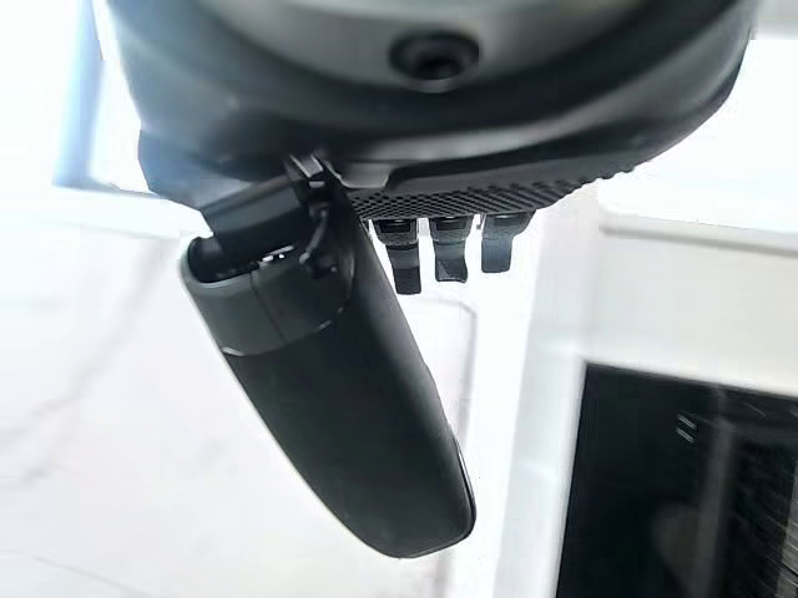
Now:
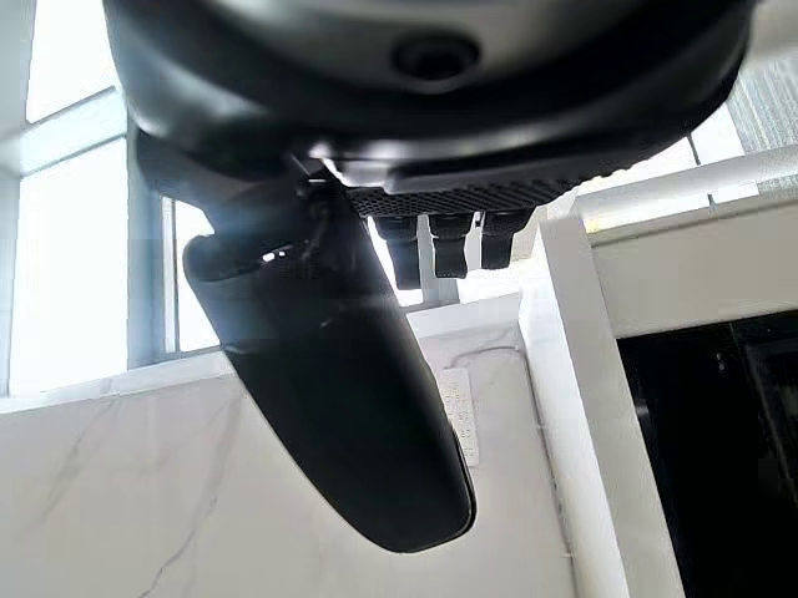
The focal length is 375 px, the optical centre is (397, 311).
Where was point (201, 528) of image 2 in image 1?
[100, 380]
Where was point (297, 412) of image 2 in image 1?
on the gripper
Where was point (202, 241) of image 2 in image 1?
on the gripper
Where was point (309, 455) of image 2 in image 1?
on the gripper
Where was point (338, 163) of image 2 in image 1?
on the gripper
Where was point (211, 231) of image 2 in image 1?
on the gripper
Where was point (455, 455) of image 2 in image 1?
on the gripper
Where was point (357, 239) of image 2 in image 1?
on the gripper
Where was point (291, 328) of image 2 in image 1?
on the gripper
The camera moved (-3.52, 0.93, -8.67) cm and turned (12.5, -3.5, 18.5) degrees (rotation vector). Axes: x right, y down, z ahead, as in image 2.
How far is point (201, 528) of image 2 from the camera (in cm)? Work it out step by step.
In image 1: (100, 380)
Lens distortion: small
Corrected for the turn = (100, 380) rotated by (-12.5, 3.5, -18.5) degrees = (161, 558)
Shift in x = 161 - 201 = -40 px
Pixels from centre = 161 - 397 = -236 px
Depth = (focal length * move right - pixels from centre * move ahead) / shift = (375 * (-3.52) - (-236) * (-8.67)) / (-40) = (-1320 - 2046.12) / (-40) = -3366.12 / (-40) = 84.2 cm
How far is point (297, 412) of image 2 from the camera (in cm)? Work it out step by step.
In image 1: it moves with the camera, so can't triangulate
Depth by eye ≈ 7.2 cm
